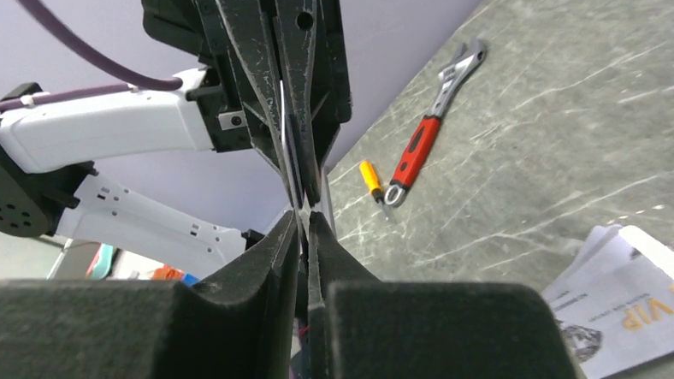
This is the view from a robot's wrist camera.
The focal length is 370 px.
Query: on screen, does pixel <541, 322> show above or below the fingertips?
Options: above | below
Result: below
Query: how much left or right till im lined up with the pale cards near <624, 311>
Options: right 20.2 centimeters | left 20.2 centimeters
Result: right 20.2 centimeters
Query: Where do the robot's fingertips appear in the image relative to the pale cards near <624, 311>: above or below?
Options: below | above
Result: above
